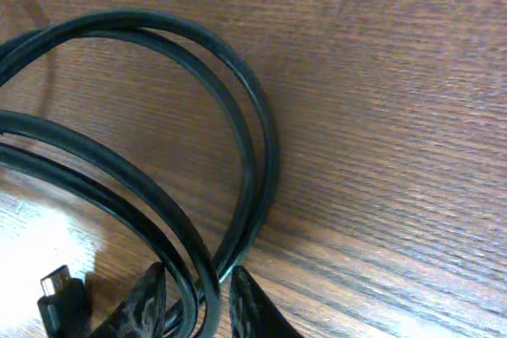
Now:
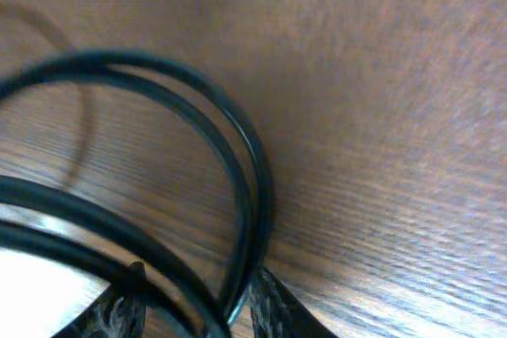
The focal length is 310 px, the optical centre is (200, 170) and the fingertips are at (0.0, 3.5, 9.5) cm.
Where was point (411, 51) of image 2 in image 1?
[424, 34]
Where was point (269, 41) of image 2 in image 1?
[288, 24]
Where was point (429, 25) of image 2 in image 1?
[442, 10]
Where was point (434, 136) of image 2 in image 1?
[444, 115]
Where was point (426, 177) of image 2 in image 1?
[436, 154]
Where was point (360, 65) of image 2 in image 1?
[375, 47]
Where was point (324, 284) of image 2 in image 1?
[335, 256]
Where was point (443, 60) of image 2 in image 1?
[456, 43]
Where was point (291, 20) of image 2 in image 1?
[309, 3]
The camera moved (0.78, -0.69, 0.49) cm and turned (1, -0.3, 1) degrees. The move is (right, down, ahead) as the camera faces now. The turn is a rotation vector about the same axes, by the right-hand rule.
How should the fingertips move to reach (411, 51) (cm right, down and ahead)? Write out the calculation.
Match in image 1: (424, 34)
Lens distortion: small
Corrected for the turn = (424, 34) rotated by (-1, 0.3, -1) degrees = (422, 36)
Shift in y = 36 - 51 = -15 px
Pixels from centre = 36 - 170 = -134 px
Depth = (focal length · move down - pixels from centre · move ahead) / shift = (310 · (-0.69) - (-134) · 0.49) / (-15) = (-213.9 - (-65.66)) / (-15) = -148.24 / (-15) = 9.9 cm
Right of the camera = (x - centre x) · depth / focal length = (411 - 200) · 9.9 / 310 = 6.7 cm
Down from the camera = (y - centre y) · depth / focal length = (51 - 170) · 9.9 / 310 = -3.8 cm
Offset = (right, down, depth) - fingertips = (6.7, -3.8, 9.9) - (0.0, 3.5, 9.5) = (6.7, -7.3, 0.4) cm
Is that point where the fingertips would close? no
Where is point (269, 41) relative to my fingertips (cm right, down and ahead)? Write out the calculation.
Match in image 1: (288, 24)
Lens distortion: small
Corrected for the turn = (288, 24) rotated by (-1, 0.3, -1) degrees = (287, 29)
Shift in x = 287 - 269 = 18 px
Pixels from centre = 287 - 200 = 87 px
Depth = (focal length · move right - pixels from centre · move ahead) / shift = (310 · 0.78 - 87 · 0.49) / 18 = (241.8 - 42.63) / 18 = 199.17 / 18 = 11.1 cm
Right of the camera = (x - centre x) · depth / focal length = (269 - 200) · 11.1 / 310 = 2.5 cm
Down from the camera = (y - centre y) · depth / focal length = (41 - 170) · 11.1 / 310 = -4.6 cm
Offset = (right, down, depth) - fingertips = (2.5, -4.6, 11.1) - (0.0, 3.5, 9.5) = (2.5, -8.1, 1.6) cm
Is that point where the fingertips would close? no
